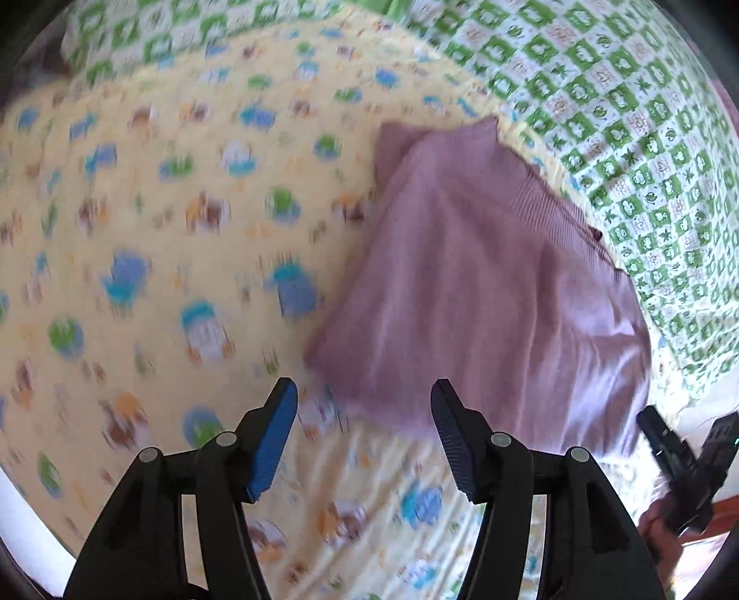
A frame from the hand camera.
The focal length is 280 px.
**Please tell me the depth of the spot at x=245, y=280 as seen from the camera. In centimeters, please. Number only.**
15

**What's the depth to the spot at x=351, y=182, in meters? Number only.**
0.21

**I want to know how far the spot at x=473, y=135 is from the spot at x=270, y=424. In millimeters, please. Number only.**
335

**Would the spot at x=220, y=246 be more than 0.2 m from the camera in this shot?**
no

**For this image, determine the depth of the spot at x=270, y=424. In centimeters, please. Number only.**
8

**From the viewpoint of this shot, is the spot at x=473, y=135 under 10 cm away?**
no

